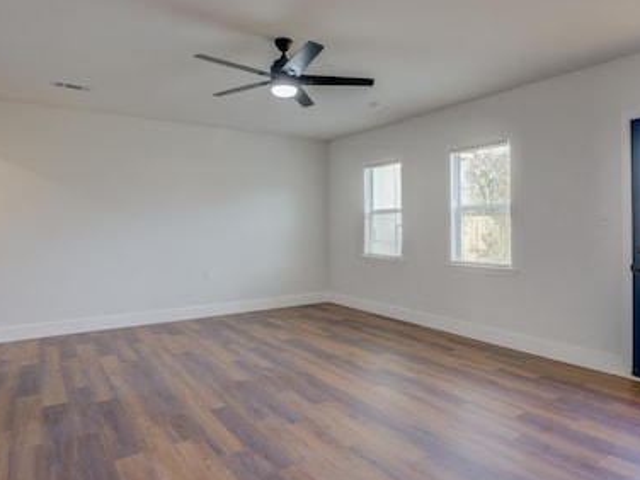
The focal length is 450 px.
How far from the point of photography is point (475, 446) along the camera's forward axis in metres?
2.52

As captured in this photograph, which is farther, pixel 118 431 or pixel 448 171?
pixel 448 171

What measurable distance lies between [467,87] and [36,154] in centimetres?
477

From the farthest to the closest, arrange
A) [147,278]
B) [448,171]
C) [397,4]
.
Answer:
[147,278], [448,171], [397,4]

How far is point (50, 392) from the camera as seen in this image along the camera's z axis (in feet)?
12.1

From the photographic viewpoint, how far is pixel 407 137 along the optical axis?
5.62 meters

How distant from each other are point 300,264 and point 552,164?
4148mm

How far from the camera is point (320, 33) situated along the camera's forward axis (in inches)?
123

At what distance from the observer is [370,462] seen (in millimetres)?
2425

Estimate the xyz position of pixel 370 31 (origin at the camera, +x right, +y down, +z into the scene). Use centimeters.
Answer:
(37, -147, 308)

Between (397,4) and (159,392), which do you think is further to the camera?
(159,392)

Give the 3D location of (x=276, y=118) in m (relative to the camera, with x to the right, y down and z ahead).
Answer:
(-0.51, -1.55, 5.69)

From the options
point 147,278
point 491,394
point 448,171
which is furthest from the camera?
point 147,278

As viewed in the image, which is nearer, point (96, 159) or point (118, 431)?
point (118, 431)

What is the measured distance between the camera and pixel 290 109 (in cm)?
521

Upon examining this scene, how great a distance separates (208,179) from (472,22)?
4.33 metres

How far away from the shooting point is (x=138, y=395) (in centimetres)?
353

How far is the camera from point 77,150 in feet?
18.2

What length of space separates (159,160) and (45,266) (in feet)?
5.80

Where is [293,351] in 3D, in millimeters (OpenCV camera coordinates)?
(-230, 1093, 4536)

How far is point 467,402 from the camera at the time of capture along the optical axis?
3122mm

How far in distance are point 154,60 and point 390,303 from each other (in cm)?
398

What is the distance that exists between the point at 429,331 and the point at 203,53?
146 inches
